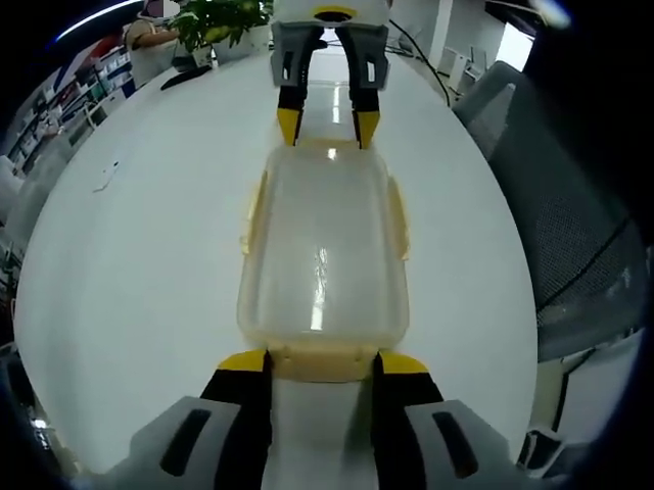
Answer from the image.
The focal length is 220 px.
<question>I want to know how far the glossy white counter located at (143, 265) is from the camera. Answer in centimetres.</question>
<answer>14.4</answer>
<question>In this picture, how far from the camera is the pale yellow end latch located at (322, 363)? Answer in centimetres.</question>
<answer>10.7</answer>
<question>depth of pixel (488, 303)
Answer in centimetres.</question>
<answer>13.9</answer>
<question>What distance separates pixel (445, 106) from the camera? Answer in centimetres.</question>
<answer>29.5</answer>
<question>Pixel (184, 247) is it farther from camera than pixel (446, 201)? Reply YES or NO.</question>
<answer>NO.</answer>
